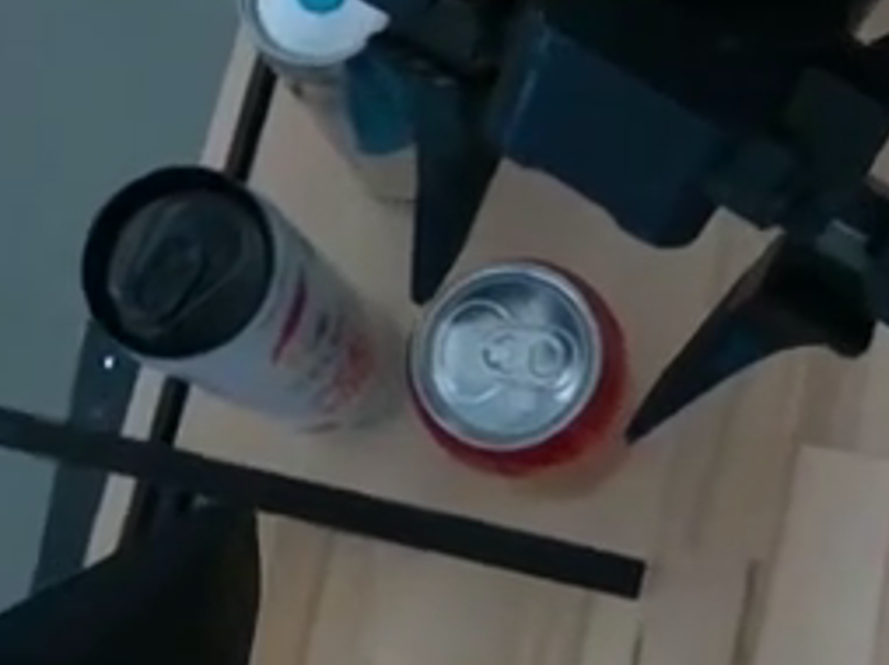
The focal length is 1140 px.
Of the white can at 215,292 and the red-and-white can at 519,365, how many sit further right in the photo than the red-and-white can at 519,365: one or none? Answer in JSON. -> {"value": "none"}
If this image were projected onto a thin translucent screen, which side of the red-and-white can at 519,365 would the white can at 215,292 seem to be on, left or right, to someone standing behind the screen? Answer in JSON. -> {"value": "right"}
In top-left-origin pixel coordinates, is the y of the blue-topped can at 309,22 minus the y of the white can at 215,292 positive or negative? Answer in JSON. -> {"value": "negative"}
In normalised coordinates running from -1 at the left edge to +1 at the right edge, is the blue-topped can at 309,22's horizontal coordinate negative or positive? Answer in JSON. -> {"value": "negative"}
